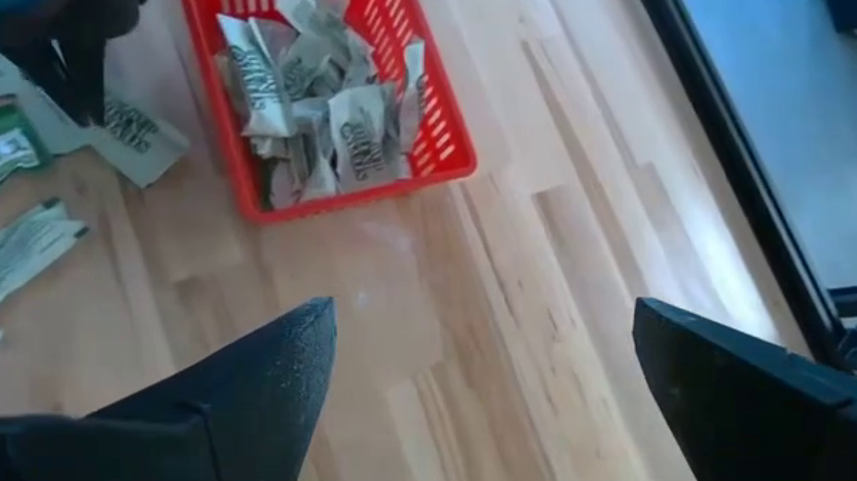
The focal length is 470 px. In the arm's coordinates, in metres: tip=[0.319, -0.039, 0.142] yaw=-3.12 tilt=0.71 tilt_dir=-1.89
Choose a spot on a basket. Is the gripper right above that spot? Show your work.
Basket: at (440, 147)
Where the gripper would land: (385, 351)
Error right in the image ≈ 0.020 m
Error up in the image ≈ 0.108 m
Image right, in the arm's axes = (cos(yaw), sin(yaw)) = (cos(-3.12), sin(-3.12)) = (-1.000, -0.022)
Image up, in the arm's axes = (-sin(yaw), cos(yaw)) = (0.022, -1.000)
Move = error right × image right + error up × image up = 0.020 × (-1.000, -0.022) + 0.108 × (0.022, -1.000) = (-0.018, -0.108) m
Goal = tip + move = (0.319, -0.039) + (-0.018, -0.108) = (0.301, -0.147) m
Distance to move = √((-0.018)² + (-0.108)²) = 0.109 m
Lined up (within 0.02 m)? 0.109 ≥ 0.02, so no
